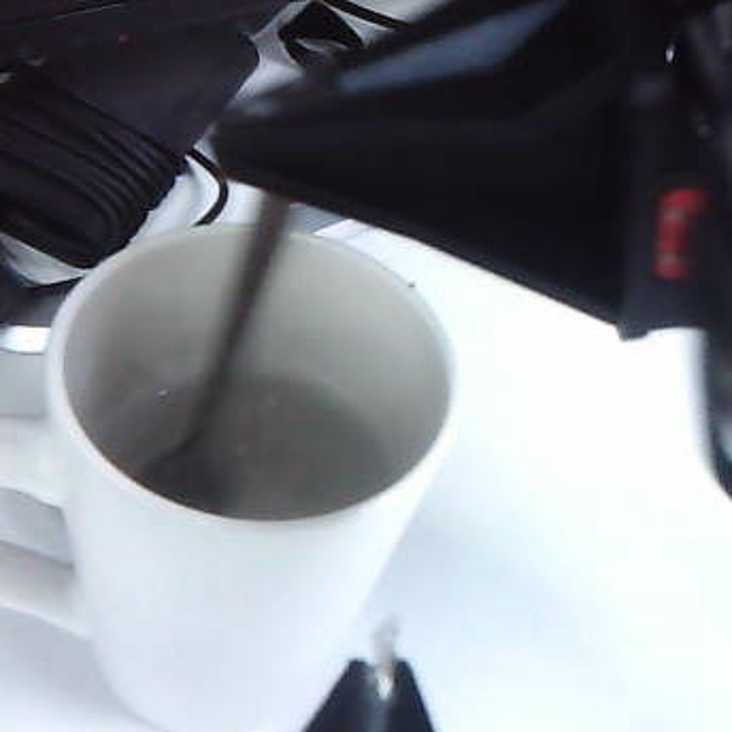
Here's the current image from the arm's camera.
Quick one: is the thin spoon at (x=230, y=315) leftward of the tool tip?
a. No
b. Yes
b
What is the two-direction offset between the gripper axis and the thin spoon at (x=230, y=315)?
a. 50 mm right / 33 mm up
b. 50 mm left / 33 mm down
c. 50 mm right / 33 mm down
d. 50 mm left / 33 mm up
b
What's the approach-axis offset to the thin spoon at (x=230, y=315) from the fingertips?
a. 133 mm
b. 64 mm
a
